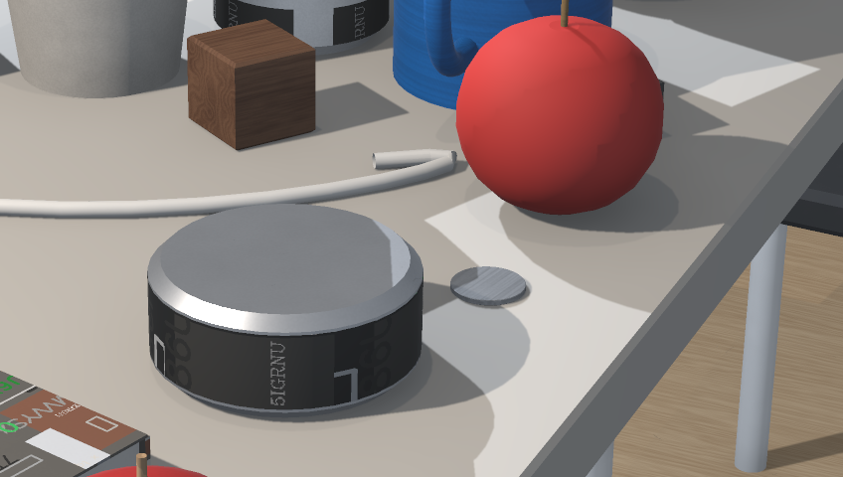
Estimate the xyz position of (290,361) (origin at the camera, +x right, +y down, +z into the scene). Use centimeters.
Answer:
(-3.9, 3.6, 79.3)

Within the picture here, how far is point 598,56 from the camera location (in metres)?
0.906

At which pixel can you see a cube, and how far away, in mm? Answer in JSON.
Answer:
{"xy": [252, 83], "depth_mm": 973}

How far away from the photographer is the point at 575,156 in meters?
0.901

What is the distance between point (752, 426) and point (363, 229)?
4.991 feet

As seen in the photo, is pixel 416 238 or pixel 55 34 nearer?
pixel 416 238

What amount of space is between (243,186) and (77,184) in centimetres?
5.9

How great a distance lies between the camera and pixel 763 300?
2.271 m

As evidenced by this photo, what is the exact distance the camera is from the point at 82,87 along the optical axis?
3.351 feet

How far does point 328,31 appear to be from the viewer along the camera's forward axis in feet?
3.472

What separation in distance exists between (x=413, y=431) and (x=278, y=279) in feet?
0.203

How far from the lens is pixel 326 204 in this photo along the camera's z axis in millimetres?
943

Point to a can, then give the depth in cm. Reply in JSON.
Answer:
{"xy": [285, 310], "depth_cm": 79.3}

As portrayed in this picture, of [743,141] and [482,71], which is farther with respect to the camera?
[743,141]

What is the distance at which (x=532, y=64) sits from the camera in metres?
0.904

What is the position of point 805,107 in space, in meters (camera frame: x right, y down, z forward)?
(0.148, -0.050, 1.030)

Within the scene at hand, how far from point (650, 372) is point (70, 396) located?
192 millimetres

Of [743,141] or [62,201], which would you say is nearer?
[62,201]

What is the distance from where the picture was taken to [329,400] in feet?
2.631
